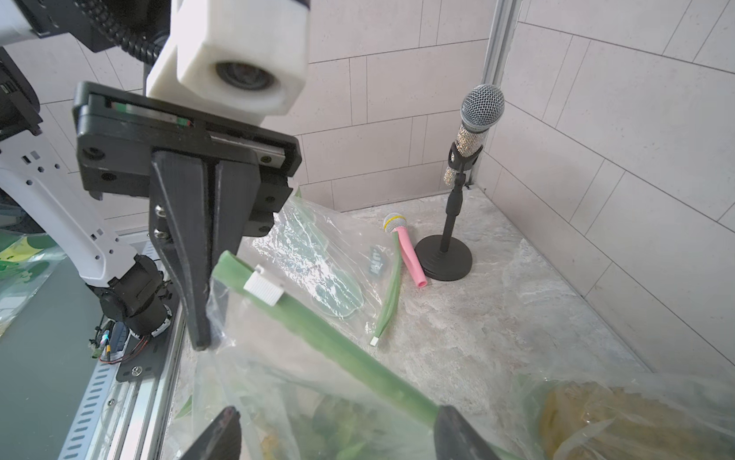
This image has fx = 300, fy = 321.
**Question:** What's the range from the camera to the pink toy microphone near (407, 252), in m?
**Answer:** 0.611 m.

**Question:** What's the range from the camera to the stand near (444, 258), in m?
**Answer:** 0.619 m.

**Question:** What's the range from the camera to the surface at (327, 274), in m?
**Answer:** 0.610 m.

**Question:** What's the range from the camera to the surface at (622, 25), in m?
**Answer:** 0.461 m.

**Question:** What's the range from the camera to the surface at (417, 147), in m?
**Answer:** 0.810 m.

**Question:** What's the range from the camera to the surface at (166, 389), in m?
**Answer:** 0.437 m.

